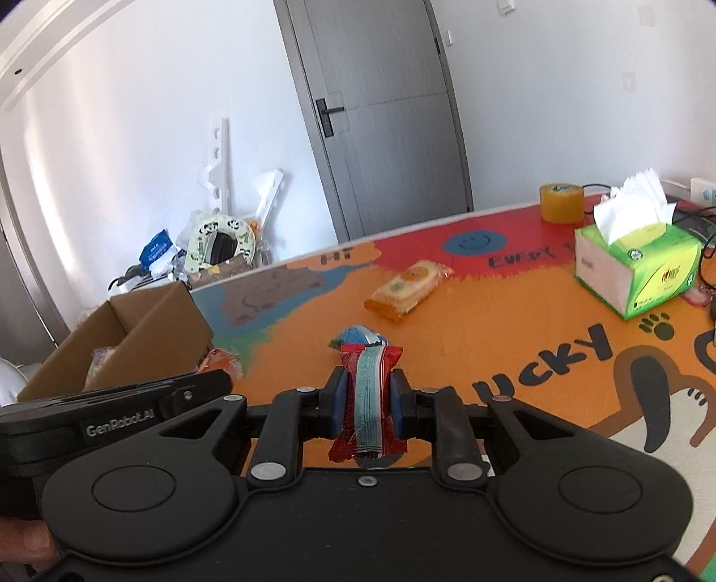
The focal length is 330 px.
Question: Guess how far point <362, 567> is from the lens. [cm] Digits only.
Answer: 3.5

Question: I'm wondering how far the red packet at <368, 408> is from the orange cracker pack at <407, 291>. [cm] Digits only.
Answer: 24.0

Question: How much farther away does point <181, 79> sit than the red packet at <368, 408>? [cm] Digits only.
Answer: 132.0

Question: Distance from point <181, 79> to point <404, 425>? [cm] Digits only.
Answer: 217.4

